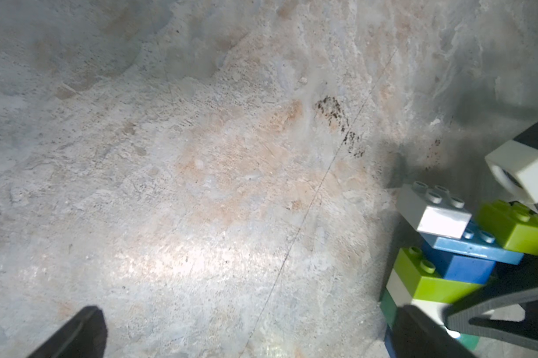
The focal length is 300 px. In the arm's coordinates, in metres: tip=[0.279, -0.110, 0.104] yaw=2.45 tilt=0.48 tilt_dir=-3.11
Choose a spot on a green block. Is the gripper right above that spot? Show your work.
Green block: at (521, 230)
Where the gripper would land: (193, 210)
Offset right in the image ≈ 0.209 m
Offset up in the image ≈ -0.019 m
Image right, in the arm's axes = (cos(yaw), sin(yaw)) = (cos(2.45), sin(2.45)) = (-0.770, 0.638)
Image up, in the arm's axes = (-sin(yaw), cos(yaw)) = (-0.638, -0.770)
Move = offset right * image right + offset up * image up = 0.209 * (-0.770, 0.638) + (-0.019) * (-0.638, -0.770) = (-0.149, 0.148) m
Goal = tip + move = (0.279, -0.110) + (-0.149, 0.148) = (0.130, 0.038) m
Distance to move = sqrt((-0.149)^2 + 0.148^2) = 0.210 m
Lined up (within 0.02 m)? 0.210 >= 0.02, so no
